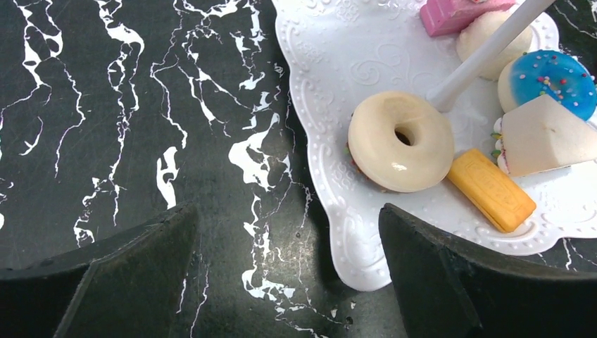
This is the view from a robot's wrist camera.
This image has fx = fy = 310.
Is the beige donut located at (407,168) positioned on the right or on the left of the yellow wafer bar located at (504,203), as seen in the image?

Left

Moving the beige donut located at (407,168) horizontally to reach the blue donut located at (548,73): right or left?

Right

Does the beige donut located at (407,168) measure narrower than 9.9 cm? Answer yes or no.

Yes

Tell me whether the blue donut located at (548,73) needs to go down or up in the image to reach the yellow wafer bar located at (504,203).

Down

